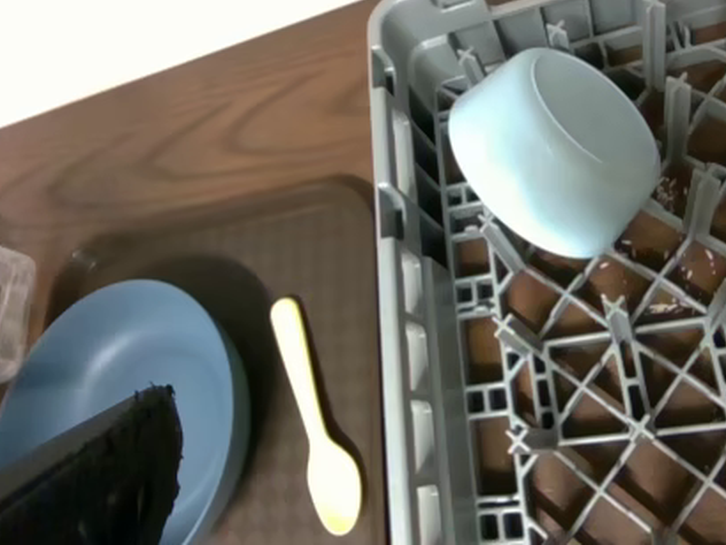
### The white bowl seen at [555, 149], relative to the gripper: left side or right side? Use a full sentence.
The side of the gripper that the white bowl seen at [555, 149] is on is the right.

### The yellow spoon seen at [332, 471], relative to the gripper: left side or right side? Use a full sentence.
The side of the gripper that the yellow spoon seen at [332, 471] is on is the left.

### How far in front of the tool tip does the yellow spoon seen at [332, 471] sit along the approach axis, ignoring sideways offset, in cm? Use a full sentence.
For the fingertips to be even with the yellow spoon seen at [332, 471], the arm must advance 19 cm.

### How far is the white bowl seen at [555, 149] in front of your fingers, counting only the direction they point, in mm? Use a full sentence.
Along where the gripper points, the separation between its tips and the white bowl seen at [555, 149] is 200 mm.

